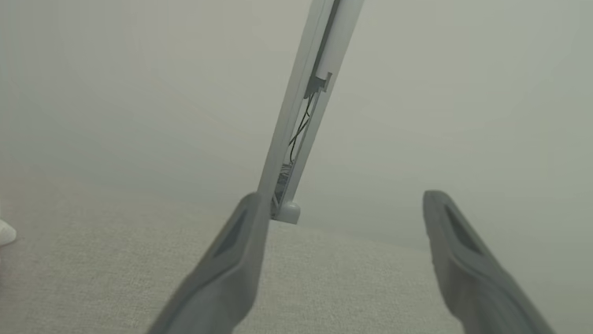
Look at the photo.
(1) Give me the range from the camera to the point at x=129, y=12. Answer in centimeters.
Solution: 61.0 centimeters.
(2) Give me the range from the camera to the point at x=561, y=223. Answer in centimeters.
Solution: 80.6 centimeters.
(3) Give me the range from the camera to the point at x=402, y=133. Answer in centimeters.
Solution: 71.4 centimeters.
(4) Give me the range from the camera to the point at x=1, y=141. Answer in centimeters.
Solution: 68.7 centimeters.
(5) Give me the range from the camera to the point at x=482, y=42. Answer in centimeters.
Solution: 64.4 centimeters.
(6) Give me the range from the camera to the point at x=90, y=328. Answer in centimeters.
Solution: 26.0 centimeters.
